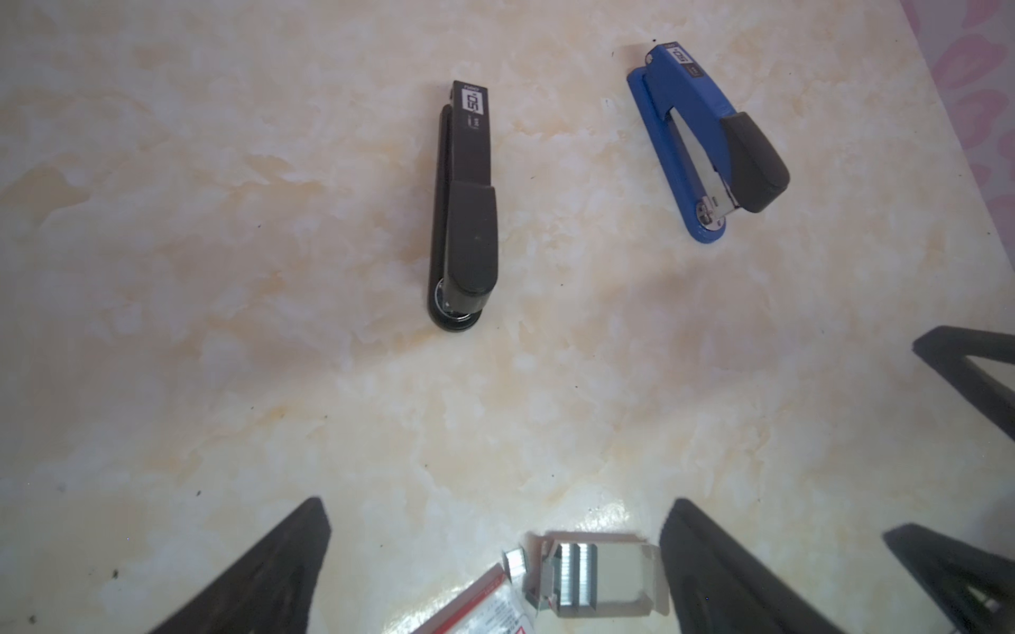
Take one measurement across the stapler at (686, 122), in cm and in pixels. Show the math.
True size ≈ 14.1 cm
Edges: (644, 58), (743, 208)
Apparent size = √((743 - 644)² + (208 - 58)²) = 180 px
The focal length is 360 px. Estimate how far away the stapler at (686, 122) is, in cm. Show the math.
Distance from the camera = focal length × true size / apparent size = 360 × 14.1 / 180 = 28.2 cm
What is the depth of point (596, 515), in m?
0.243
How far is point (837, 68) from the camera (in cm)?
38.5
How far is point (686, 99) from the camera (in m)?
0.272
